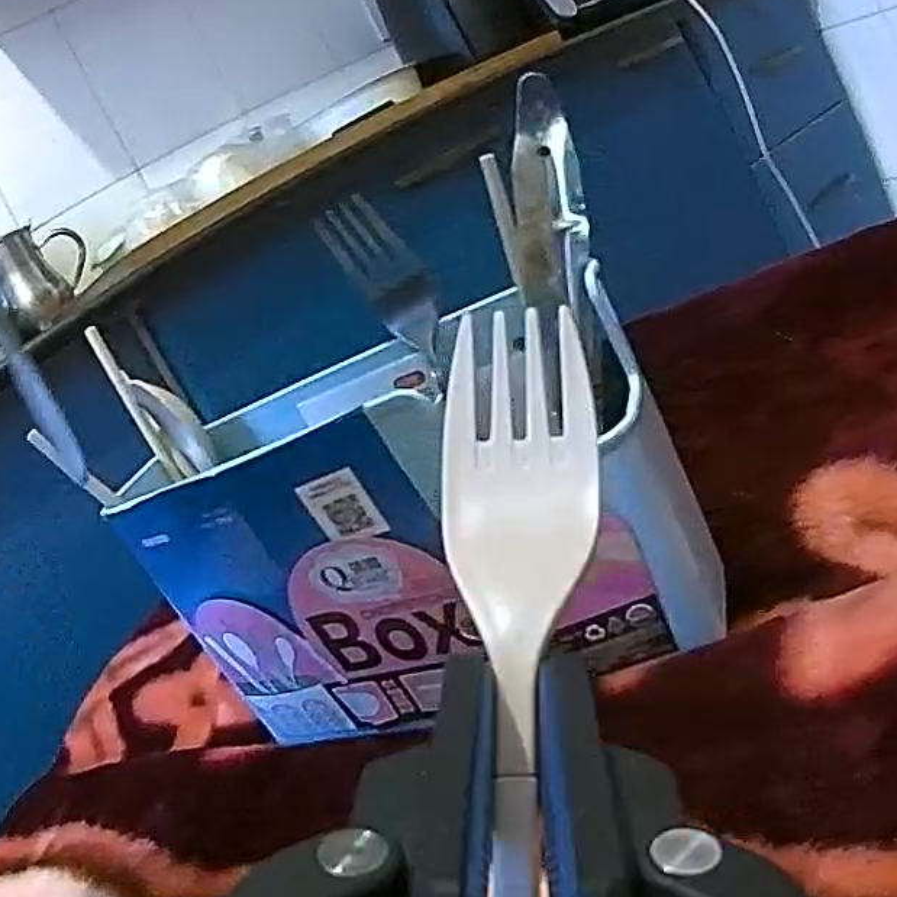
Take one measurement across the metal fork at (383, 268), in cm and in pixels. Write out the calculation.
Physical span ~ 5.7 cm
Endpoints: (335, 206), (435, 335)
Apparent span = sqrt((435 - 335)**2 + (335 - 206)**2) = 163 px
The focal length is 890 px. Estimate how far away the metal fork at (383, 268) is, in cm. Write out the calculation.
Depth = focal length * physical span / apparent span = 890 * 5.7 / 163 = 31.1 cm
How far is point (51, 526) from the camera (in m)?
0.667
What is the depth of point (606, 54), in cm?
103.4
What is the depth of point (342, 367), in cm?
31.5
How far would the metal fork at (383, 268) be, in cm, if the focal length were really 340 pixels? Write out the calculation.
Depth = focal length * physical span / apparent span = 340 * 5.7 / 163 = 11.9 cm
